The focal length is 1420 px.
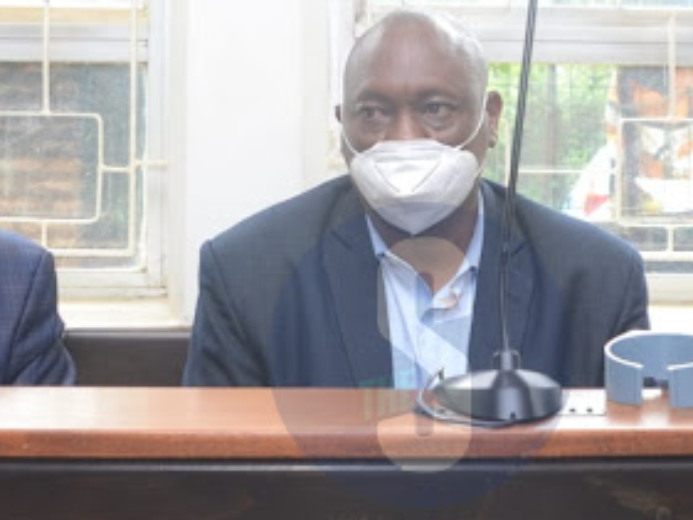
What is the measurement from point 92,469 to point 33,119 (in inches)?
71.8

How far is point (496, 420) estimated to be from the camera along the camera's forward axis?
1.13m

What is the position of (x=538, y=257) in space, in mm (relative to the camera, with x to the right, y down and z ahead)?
(279, -4, 2054)

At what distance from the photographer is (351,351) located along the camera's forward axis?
6.55ft

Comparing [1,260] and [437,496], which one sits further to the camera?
[1,260]

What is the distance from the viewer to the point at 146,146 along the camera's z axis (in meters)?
2.83

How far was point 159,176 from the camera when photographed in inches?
110

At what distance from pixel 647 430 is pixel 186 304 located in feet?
5.27

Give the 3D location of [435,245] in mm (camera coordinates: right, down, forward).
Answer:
(134, -23, 2134)

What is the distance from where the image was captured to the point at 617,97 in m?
2.85

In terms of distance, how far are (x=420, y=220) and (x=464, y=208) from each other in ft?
0.44

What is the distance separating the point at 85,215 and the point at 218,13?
0.55 meters

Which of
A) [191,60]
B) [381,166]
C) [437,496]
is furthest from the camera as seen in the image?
[191,60]

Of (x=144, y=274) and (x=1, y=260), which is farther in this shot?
(x=144, y=274)

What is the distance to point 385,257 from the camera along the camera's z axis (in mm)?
2120

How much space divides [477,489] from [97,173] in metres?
1.84

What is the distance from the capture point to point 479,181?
2.24m

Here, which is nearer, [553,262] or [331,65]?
[553,262]

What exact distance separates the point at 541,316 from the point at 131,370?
79 centimetres

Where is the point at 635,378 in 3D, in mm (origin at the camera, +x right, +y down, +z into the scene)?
(242, 98, 1195)

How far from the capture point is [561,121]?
9.37ft

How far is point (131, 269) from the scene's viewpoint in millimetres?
2833

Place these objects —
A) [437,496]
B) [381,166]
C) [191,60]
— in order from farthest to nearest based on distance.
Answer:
[191,60] > [381,166] > [437,496]
